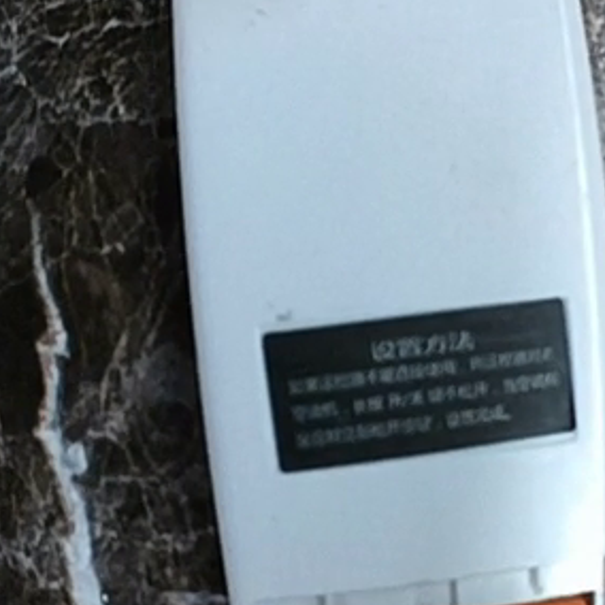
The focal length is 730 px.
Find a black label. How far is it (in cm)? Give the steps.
Position in the image: (433, 382)
Endpoints: (273, 404), (569, 367)
Size in pixels = sqrt((569 - 273)**2 + (404 - 367)**2) = 298 px
Actual size ~ 3.6 cm
Distance = focal length * actual size / size in pixels = 730 * 3.6 / 298 = 8.8 cm
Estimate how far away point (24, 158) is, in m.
0.100
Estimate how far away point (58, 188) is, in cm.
10.0
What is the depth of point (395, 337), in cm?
8.7
